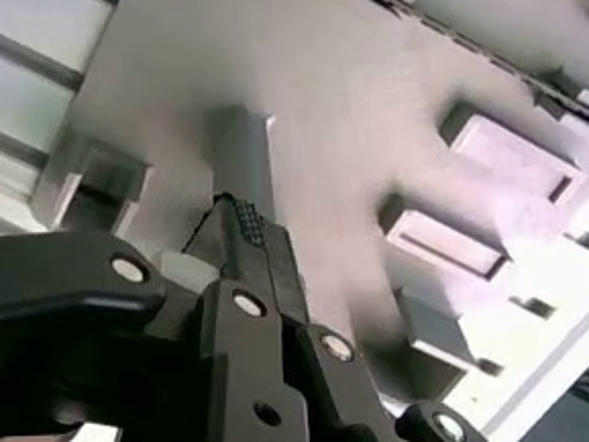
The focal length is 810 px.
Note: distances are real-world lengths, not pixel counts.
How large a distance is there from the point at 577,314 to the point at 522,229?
6.3cm

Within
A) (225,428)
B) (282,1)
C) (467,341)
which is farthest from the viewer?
(467,341)

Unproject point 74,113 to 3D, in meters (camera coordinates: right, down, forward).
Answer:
(-0.093, -0.046, 0.337)

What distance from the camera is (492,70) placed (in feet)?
1.131

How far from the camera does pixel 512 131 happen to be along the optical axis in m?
0.347

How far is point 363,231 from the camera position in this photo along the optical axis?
1.220ft

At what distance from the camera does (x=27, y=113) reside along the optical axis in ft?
1.117

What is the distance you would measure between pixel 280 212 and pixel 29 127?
0.380 feet

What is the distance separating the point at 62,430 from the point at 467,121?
26.2 centimetres

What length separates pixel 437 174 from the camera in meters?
0.363

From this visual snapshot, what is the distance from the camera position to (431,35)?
1.104 feet

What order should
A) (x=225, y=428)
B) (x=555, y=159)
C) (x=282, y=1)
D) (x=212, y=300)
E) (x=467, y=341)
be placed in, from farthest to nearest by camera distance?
(x=467, y=341)
(x=555, y=159)
(x=282, y=1)
(x=212, y=300)
(x=225, y=428)

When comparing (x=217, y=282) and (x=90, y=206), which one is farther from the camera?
(x=90, y=206)

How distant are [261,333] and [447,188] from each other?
0.260 metres

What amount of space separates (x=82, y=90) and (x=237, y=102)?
0.211ft

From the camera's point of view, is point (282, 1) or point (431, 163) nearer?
point (282, 1)

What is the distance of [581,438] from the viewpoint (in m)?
1.589

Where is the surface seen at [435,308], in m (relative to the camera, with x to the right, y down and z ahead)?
(0.065, 0.042, 0.392)

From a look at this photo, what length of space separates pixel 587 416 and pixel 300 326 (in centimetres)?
156.8

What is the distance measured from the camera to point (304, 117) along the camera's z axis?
346 mm

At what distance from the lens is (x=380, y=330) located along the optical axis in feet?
1.304

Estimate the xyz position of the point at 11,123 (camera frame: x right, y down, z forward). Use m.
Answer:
(-0.122, -0.043, 0.342)

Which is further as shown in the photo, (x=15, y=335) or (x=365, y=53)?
(x=365, y=53)
